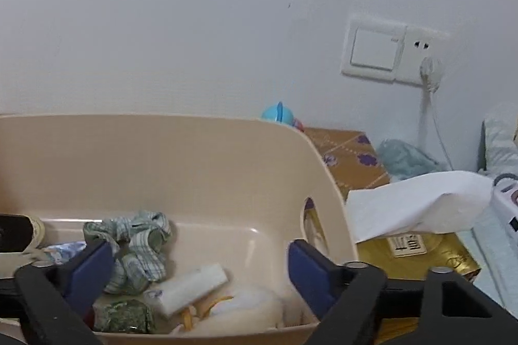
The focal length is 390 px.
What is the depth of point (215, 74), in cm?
53.6
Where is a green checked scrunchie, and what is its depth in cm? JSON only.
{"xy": [132, 244], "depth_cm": 30.2}
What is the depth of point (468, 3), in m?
0.45
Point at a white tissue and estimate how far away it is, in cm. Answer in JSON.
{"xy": [416, 202], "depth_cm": 25.2}
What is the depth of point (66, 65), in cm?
53.3
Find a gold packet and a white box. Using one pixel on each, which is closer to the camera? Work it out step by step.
Gold packet: at (411, 254), depth ≈ 25.9 cm
White box: at (191, 288), depth ≈ 29.1 cm
Depths: 25.9 < 29.1
Answer: gold packet
